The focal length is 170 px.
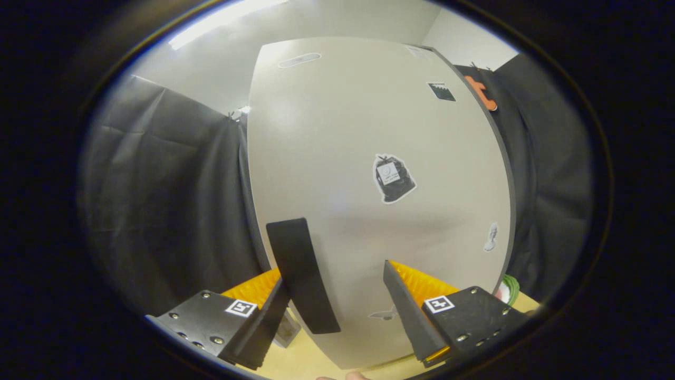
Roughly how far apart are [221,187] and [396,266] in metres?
0.855

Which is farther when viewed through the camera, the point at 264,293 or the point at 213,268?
the point at 213,268

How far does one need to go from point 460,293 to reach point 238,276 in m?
0.863

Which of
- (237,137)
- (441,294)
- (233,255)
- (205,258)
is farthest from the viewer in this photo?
(237,137)

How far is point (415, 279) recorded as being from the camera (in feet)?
0.345

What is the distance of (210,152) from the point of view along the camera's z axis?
653 millimetres

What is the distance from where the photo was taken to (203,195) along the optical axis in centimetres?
59.1

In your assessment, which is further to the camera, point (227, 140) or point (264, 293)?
point (227, 140)

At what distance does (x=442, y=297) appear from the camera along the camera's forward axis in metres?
0.070

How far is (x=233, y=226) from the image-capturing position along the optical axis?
2.306ft

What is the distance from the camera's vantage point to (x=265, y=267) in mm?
741

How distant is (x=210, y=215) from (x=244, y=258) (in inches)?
11.37

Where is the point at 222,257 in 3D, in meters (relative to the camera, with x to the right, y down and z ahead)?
(-0.533, 0.311, 0.590)

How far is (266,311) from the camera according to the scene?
69 millimetres

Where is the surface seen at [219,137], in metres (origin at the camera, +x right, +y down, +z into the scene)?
(-0.666, -0.369, 0.711)

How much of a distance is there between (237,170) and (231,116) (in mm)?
448

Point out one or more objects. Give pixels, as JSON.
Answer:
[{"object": "dark strip-shaped handle", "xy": [301, 275]}, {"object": "pale wooden floor", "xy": [311, 361]}, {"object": "black bag sticker", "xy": [392, 178]}, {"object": "shoe cabinet door", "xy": [369, 158]}]

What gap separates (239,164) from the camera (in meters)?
0.815
